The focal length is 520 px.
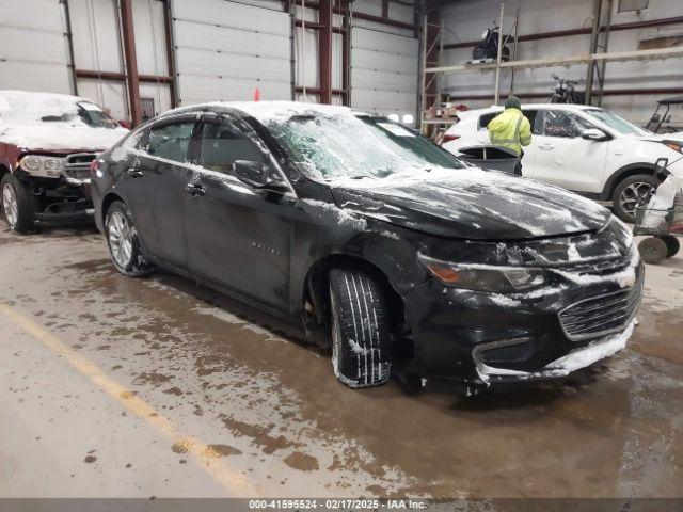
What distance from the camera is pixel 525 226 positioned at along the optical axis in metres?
2.28

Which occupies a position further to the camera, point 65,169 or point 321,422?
point 65,169

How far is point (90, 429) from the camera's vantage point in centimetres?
233

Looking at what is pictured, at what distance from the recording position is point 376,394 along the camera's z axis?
104 inches

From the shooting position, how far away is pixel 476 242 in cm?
222

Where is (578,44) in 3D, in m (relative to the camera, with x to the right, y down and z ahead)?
(6.50, -5.80, 14.24)

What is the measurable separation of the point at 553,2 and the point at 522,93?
2.50m

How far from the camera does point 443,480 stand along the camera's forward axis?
2.01m

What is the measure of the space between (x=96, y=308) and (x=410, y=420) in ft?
8.24

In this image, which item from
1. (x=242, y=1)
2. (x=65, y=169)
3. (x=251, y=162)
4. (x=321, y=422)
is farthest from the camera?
(x=242, y=1)

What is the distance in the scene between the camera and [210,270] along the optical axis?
3391mm

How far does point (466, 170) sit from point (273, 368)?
1.72 metres

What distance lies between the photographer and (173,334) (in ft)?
11.0

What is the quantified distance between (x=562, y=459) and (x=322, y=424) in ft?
3.37

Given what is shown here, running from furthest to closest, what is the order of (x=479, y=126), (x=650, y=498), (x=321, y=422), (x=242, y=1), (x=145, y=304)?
(x=242, y=1), (x=479, y=126), (x=145, y=304), (x=321, y=422), (x=650, y=498)

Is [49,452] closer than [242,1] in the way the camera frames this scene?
Yes

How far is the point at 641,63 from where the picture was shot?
12984mm

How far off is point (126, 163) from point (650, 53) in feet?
39.0

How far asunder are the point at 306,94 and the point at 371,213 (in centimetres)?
1342

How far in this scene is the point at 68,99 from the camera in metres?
7.22

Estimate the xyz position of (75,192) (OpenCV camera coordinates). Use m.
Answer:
(-3.01, -0.72, 5.88)

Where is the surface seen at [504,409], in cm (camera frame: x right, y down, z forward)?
(78, 74, 250)
